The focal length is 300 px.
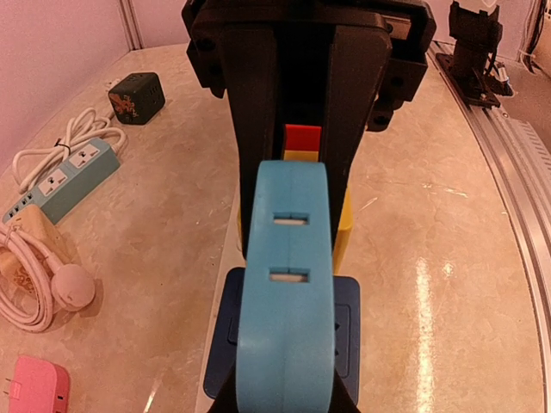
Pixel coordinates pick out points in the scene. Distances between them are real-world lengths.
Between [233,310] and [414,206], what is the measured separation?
8.36 inches

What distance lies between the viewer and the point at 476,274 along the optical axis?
212 mm

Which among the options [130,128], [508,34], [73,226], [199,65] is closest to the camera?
[199,65]

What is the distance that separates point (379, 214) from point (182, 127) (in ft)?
0.866

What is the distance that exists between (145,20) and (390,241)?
2.667 ft

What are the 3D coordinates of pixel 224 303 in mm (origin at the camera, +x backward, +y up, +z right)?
(-119, -39, -21)

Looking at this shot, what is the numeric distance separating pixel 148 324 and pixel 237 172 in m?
0.171

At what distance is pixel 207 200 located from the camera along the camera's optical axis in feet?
0.933

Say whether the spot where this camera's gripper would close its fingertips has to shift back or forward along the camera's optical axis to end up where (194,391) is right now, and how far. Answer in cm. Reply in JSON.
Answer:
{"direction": "forward", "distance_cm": 7.8}

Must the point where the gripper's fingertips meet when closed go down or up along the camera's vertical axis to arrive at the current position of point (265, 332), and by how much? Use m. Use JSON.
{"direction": "up", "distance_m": 0.030}

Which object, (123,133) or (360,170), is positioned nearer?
(360,170)

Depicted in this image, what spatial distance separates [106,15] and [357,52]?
2.553 feet

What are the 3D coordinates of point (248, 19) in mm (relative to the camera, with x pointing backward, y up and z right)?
(-91, 64, -10)

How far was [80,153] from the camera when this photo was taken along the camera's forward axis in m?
0.311

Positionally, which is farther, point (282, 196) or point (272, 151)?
point (272, 151)

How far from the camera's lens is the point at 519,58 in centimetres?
52.7

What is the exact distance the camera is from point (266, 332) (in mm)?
46

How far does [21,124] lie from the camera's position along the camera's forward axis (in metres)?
0.410

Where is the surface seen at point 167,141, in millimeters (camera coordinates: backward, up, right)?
(-355, 81, -135)

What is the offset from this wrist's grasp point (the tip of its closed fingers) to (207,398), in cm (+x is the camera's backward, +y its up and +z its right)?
(-7.5, -7.5, -4.6)

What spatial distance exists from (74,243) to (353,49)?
0.300m

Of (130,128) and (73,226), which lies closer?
(73,226)

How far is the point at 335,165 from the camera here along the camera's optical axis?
89 millimetres

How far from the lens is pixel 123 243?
10.09 inches

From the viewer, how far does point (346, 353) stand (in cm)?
10.5

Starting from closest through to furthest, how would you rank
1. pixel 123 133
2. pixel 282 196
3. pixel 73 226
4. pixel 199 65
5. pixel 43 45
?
pixel 282 196 → pixel 199 65 → pixel 73 226 → pixel 123 133 → pixel 43 45

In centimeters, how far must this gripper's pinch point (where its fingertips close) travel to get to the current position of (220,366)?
2.6
